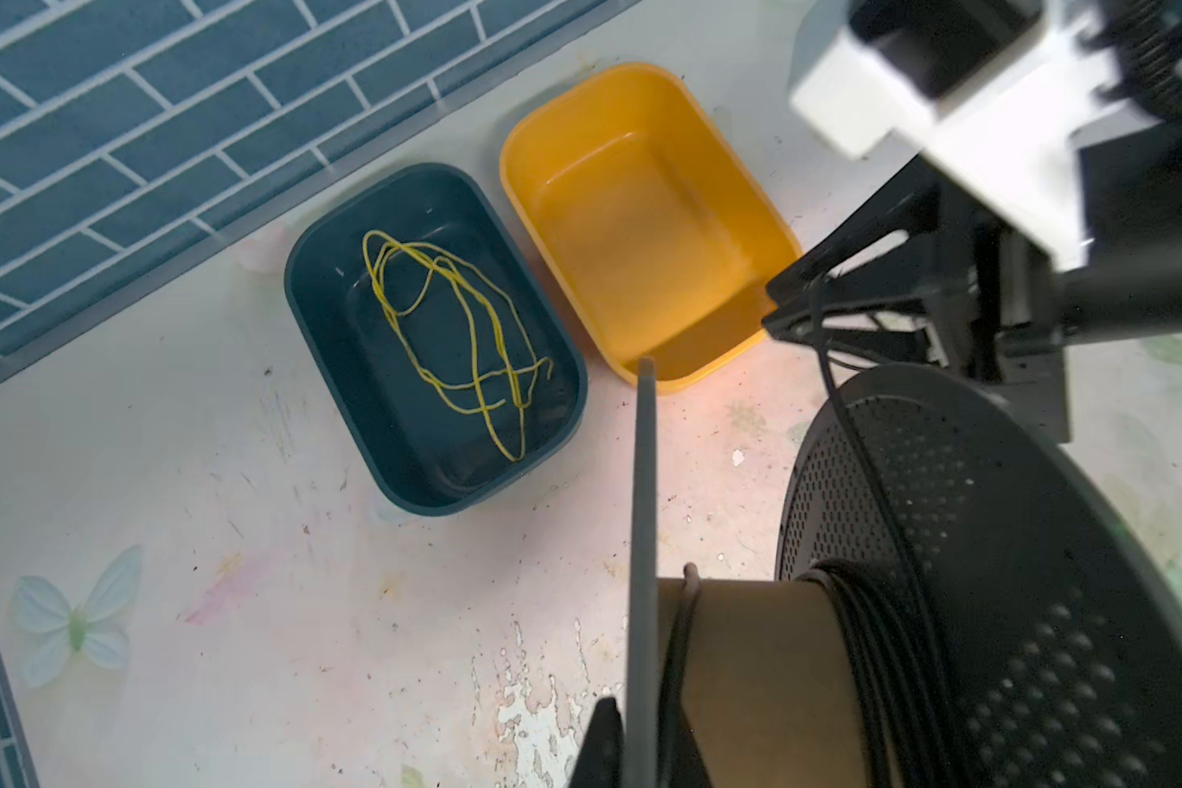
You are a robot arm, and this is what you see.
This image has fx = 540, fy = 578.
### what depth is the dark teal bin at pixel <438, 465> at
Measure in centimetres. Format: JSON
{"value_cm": 43.4}

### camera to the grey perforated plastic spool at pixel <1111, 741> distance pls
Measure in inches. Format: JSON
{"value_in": 2.7}

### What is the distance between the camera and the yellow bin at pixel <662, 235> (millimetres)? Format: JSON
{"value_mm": 470}

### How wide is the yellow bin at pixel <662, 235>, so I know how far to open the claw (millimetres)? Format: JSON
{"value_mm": 173}

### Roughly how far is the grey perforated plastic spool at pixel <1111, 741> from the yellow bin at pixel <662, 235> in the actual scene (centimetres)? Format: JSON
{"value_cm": 44.1}

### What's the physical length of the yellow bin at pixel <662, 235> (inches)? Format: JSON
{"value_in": 9.6}

